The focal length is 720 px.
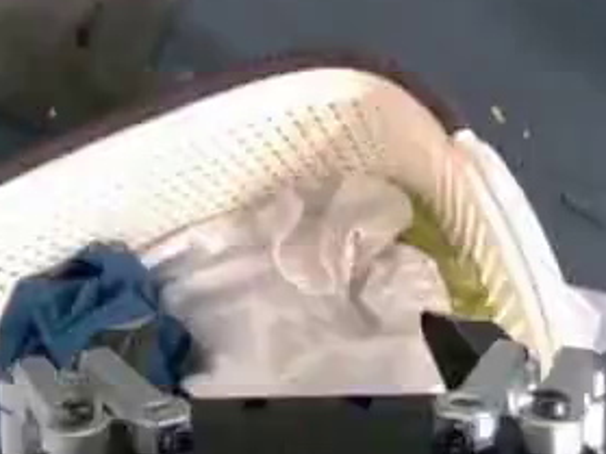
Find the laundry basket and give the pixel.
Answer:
[220,185]

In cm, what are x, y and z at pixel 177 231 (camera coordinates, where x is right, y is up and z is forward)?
(-8.4, -0.2, 47.4)

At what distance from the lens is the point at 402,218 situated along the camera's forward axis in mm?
446

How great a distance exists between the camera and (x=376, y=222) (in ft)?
1.475

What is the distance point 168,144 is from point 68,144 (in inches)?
2.08

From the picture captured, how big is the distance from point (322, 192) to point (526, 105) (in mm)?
163

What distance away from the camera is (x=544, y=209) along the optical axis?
0.494m

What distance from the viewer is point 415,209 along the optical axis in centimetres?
44.8

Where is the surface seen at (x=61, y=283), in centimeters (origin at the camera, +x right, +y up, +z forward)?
(-15.2, -3.5, 44.8)

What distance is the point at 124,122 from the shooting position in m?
0.367

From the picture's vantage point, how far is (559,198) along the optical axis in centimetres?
49.2

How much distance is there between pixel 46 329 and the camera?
0.440m

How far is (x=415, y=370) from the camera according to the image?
423 mm
